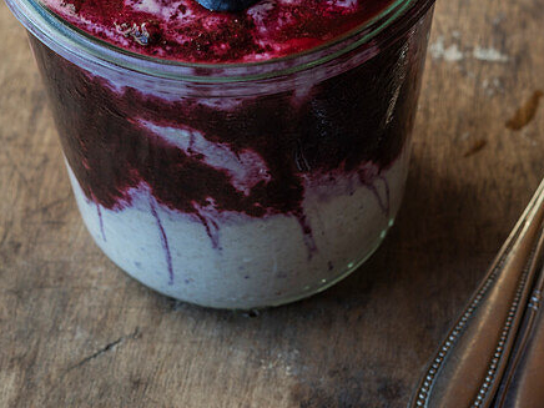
Let me know the depth of the glass jar rim seen at (216, 71). (in inches) Return JSON.
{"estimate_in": 14.2}
the depth at the blueberry dessert in glass seen at (230, 5) in inches? Return JSON.
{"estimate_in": 14.5}
How far from the blueberry dessert in glass seen at (230, 5) is the glass jar rim seen at (216, 71) in inches? Return JSON.
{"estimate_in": 0.5}
